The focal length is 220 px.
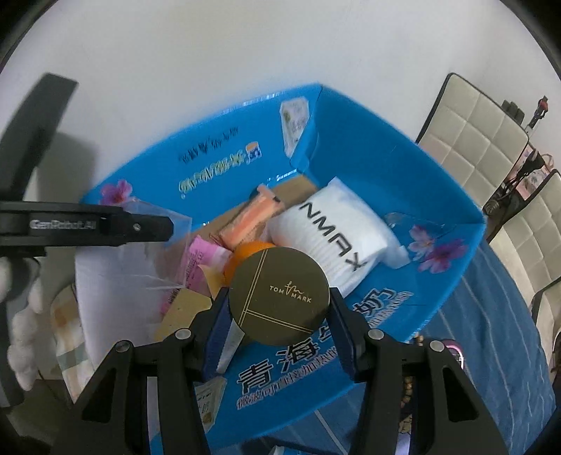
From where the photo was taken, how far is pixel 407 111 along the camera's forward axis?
460 mm

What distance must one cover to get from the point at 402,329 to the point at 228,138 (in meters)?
0.237

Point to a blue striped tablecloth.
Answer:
(491, 333)

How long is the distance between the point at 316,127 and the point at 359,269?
0.623 feet

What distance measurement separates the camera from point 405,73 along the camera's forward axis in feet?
1.084

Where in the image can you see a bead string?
(409, 381)

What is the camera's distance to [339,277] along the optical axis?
0.154 meters

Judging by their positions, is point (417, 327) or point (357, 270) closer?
point (417, 327)

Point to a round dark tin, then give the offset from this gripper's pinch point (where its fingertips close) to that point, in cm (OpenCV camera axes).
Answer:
[279, 292], offset (-0.1, -0.8, -2.0)

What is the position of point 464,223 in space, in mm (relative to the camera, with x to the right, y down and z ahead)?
(164, -12, 140)

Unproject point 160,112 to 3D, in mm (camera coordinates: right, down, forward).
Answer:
(-125, -131, 173)

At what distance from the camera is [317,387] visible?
105 mm

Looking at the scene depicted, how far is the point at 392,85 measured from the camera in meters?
0.345

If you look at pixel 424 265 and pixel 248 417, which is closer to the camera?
pixel 248 417

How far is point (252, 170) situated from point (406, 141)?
17.7 cm

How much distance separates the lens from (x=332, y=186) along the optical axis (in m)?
0.207

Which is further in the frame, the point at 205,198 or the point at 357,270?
the point at 205,198

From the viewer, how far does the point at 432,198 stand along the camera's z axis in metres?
0.165

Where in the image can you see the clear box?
[154,252]

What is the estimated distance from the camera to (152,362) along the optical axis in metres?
0.060

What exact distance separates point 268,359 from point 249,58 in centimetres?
30.3
